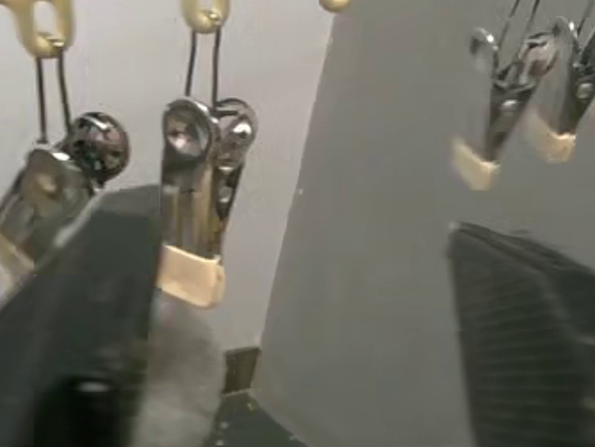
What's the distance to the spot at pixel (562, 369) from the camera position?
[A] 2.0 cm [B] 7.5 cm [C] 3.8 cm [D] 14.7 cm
[B]
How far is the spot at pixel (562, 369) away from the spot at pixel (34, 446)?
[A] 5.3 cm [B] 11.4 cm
[A]
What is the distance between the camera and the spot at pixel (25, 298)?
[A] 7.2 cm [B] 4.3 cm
[A]
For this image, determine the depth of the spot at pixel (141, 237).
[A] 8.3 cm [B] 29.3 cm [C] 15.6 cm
[A]
